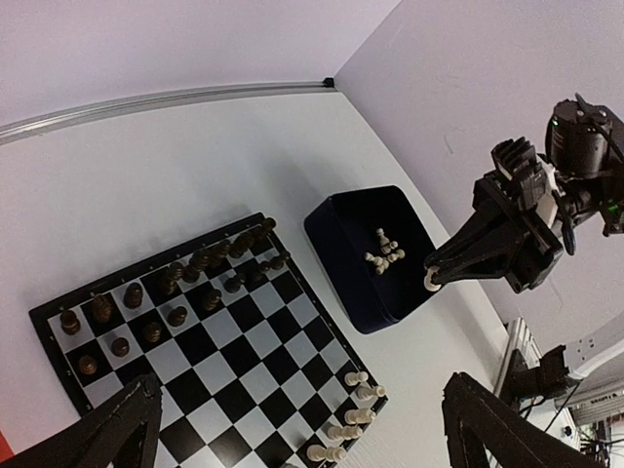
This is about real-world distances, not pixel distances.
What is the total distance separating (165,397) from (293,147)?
1.341 ft

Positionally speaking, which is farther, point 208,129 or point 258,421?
point 208,129

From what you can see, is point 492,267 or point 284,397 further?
point 284,397

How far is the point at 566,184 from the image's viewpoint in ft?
0.795

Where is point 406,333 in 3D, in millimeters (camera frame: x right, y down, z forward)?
(153, 156, 460)

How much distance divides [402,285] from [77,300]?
444 millimetres

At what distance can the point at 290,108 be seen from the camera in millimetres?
580

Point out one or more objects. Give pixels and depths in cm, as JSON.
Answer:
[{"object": "board", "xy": [210, 331], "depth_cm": 29.4}]

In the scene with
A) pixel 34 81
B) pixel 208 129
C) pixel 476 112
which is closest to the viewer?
pixel 34 81

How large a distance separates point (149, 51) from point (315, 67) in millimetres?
401

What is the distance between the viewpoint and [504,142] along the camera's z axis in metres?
0.191

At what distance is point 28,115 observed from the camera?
11.73 inches

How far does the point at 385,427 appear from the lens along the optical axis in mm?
358

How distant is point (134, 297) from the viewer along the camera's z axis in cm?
24.8

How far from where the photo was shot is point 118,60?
0.339m

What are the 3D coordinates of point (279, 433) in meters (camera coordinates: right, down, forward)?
(-0.022, 0.196, 0.276)

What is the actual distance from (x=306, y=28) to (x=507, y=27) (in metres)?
0.395

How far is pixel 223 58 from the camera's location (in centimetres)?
47.4
